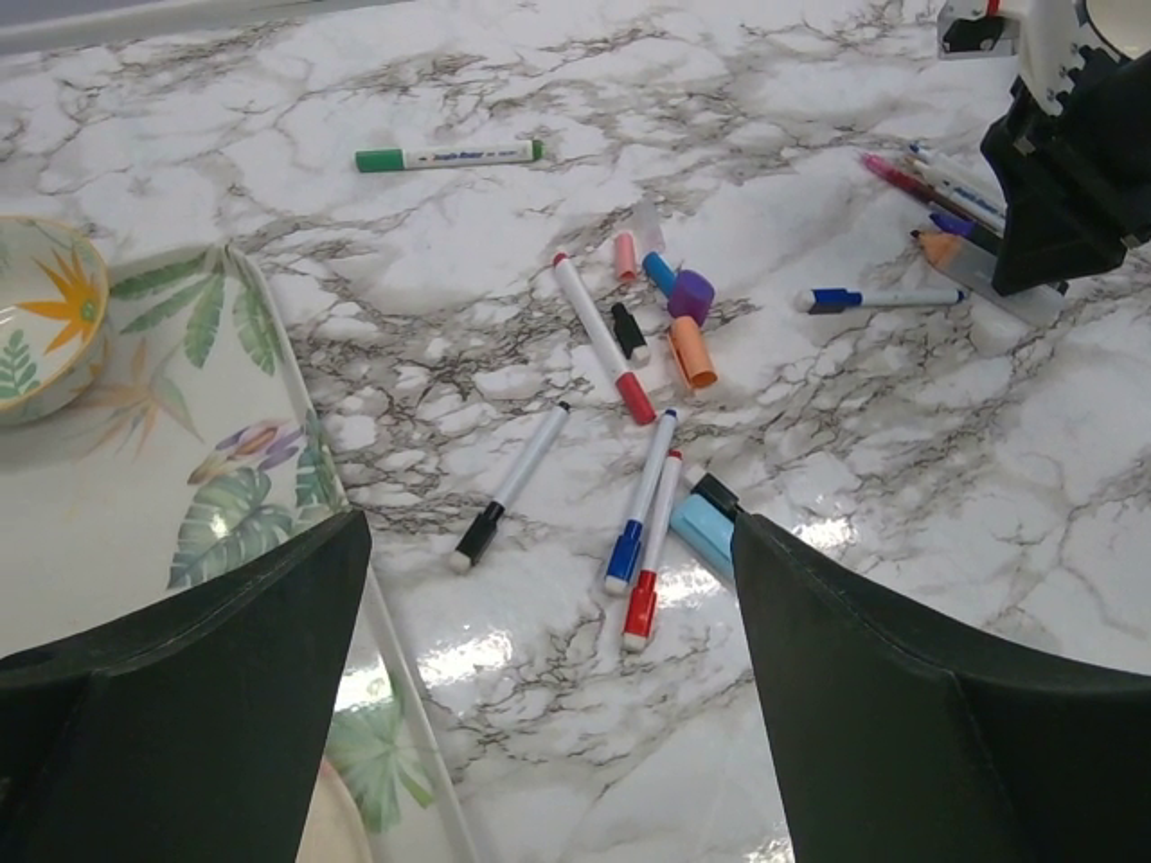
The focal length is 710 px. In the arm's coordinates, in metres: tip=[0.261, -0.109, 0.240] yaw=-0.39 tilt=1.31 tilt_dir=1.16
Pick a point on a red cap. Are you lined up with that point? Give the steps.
Red cap: at (630, 385)
Where the gripper would land if lowered vertically: (537, 668)
Gap right in the image ≈ 0.050 m
Gap up in the image ≈ 0.155 m
Image right, in the arm's axes = (cos(yaw), sin(yaw)) = (cos(-0.39), sin(-0.39)) = (0.925, -0.380)
Image up, in the arm's axes = (-sin(yaw), cos(yaw)) = (0.380, 0.925)
Move = gap right * image right + gap up * image up = 0.050 * (0.925, -0.380) + 0.155 * (0.380, 0.925) = (0.105, 0.124) m
Target = tip + move = (0.261, -0.109) + (0.105, 0.124) = (0.366, 0.015) m
Length of the move = sqrt(0.105^2 + 0.124^2) = 0.162 m
Lined up (within 0.02 m)? 0.162 >= 0.02, so no
